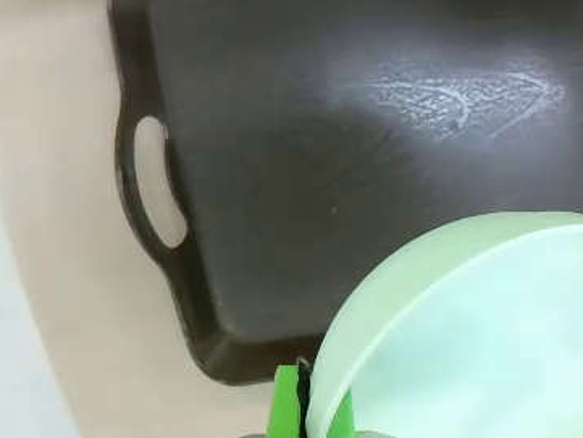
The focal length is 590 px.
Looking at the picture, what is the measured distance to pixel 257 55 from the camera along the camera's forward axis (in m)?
0.363

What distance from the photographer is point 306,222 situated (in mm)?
388

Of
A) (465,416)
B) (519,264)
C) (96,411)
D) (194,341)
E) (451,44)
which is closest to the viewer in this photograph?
(519,264)

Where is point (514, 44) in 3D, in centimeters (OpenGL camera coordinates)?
(14.3, 11.5, -35.1)

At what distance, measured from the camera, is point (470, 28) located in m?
0.351

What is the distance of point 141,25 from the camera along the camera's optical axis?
359 mm

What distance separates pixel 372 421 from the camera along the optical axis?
0.164m

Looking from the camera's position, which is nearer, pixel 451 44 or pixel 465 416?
pixel 465 416

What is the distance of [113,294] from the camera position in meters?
0.411

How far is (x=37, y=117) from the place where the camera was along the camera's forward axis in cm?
38.1

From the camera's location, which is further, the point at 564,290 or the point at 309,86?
the point at 309,86

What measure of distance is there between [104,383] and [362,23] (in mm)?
323

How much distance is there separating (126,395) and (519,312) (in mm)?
353

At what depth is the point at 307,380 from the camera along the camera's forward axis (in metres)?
0.139

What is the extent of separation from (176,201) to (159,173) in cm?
2.2

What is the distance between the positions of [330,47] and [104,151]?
0.542ft

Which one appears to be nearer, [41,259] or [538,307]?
[538,307]

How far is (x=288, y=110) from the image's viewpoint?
0.370m

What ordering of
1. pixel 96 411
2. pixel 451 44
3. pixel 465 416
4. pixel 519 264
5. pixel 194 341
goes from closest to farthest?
pixel 519 264, pixel 465 416, pixel 451 44, pixel 194 341, pixel 96 411

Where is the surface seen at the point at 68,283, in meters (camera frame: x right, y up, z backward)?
(-0.165, -0.046, -0.411)

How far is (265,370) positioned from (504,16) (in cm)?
28.7

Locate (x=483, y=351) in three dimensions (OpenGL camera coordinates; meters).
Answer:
(0.057, -0.039, -0.164)

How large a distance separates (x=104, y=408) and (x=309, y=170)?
24.8 centimetres
